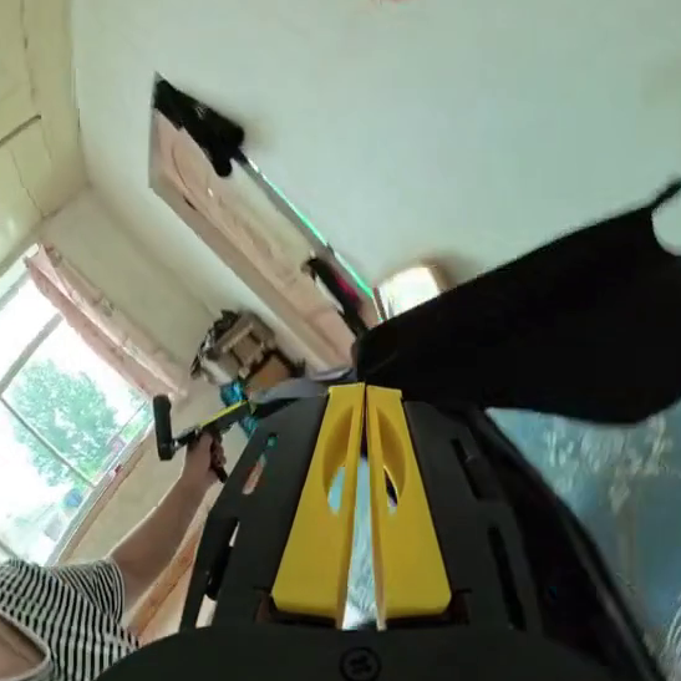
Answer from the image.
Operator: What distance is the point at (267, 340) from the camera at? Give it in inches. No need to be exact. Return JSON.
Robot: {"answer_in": 104}
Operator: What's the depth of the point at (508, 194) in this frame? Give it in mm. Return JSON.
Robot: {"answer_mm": 827}
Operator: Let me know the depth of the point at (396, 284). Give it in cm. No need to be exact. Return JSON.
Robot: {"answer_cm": 126}
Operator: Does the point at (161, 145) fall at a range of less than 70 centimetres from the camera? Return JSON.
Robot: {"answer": false}
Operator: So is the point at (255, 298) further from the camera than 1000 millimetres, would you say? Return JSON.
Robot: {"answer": true}
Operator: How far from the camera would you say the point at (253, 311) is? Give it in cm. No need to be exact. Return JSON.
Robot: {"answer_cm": 259}
